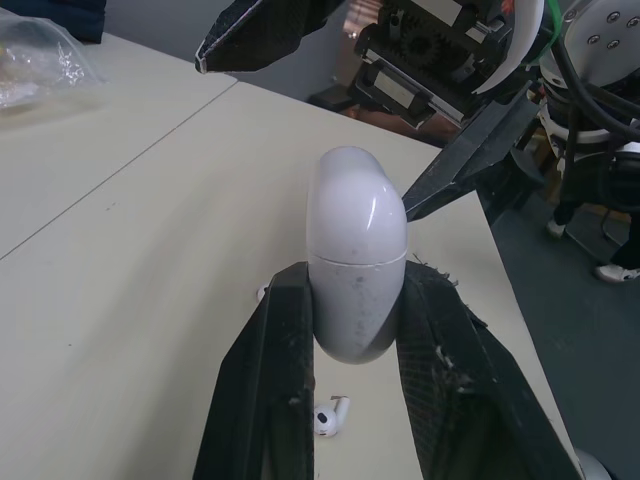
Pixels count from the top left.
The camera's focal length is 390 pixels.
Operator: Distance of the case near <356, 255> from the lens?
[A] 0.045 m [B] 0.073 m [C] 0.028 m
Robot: B
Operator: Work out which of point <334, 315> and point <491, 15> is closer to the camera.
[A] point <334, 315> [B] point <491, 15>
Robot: A
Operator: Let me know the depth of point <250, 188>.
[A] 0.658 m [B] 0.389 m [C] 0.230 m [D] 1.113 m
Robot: B
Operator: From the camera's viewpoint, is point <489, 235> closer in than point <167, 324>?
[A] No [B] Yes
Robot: A
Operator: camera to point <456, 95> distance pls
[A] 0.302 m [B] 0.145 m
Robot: B
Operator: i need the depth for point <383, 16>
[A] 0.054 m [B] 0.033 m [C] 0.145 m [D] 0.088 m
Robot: C
